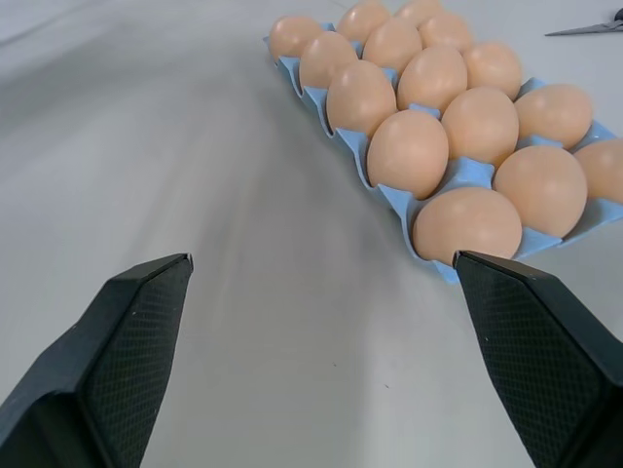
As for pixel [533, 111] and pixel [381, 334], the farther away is pixel [533, 111].
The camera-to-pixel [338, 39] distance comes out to 245 mm.
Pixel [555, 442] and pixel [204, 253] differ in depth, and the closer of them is pixel [555, 442].
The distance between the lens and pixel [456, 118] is 203 mm.
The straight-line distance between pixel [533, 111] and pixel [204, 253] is 194 mm.
